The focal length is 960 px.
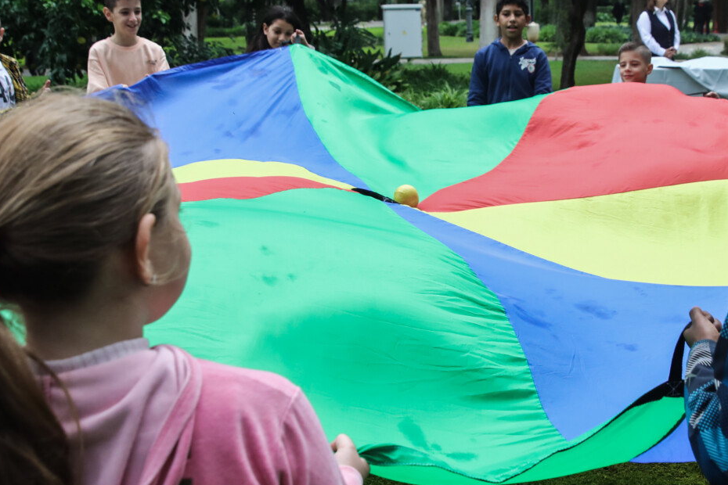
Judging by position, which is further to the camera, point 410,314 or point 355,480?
point 410,314

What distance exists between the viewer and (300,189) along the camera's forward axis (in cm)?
290

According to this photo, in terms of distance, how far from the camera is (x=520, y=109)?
13.6ft

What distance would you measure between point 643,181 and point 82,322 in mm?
2780

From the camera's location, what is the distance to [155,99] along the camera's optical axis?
4098 millimetres

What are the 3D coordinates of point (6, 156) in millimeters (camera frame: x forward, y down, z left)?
(961, -83, 335)

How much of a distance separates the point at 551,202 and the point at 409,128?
0.94 meters

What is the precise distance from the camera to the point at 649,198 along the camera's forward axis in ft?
10.5

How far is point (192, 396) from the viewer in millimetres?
936

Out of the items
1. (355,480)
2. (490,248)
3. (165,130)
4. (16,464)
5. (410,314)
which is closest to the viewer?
(16,464)

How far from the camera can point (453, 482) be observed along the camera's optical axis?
6.00 feet

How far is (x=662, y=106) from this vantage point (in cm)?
390

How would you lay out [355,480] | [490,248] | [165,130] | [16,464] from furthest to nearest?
[165,130] > [490,248] > [355,480] > [16,464]

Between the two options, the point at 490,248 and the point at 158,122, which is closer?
the point at 490,248

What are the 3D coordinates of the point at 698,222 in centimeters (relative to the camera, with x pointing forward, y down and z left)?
(303, -6, -110)

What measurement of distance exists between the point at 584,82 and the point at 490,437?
1511 cm

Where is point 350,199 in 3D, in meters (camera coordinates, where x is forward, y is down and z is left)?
(2.78, -0.12, 0.04)

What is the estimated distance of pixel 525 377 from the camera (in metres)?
2.19

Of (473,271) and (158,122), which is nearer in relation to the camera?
(473,271)

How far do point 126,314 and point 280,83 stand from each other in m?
3.21

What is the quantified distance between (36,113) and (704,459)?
900 millimetres

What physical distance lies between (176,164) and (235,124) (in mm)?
382

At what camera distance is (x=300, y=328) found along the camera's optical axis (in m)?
2.09
